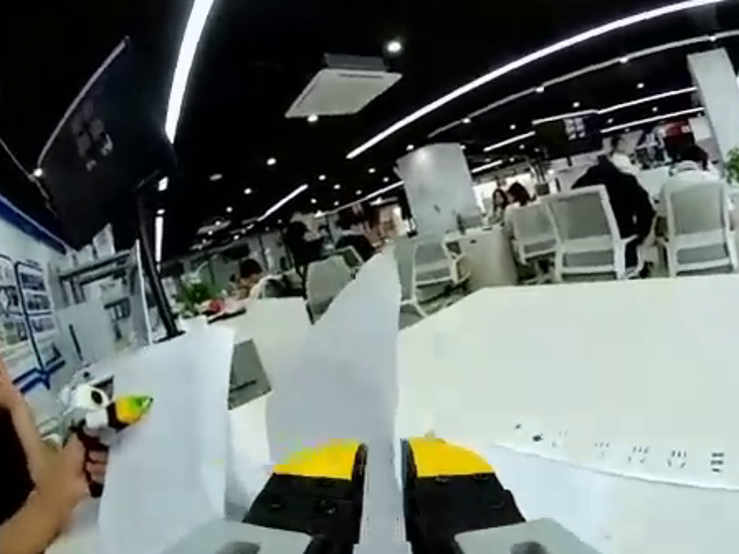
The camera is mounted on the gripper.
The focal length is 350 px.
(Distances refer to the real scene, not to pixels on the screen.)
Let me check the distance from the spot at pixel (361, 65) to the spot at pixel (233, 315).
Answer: 8.2ft
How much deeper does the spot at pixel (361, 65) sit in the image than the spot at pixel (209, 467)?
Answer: 8.5ft
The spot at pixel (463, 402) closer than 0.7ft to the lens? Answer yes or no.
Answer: no
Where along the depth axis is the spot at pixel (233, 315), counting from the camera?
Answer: 6.9ft
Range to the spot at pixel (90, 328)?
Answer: 12.3ft
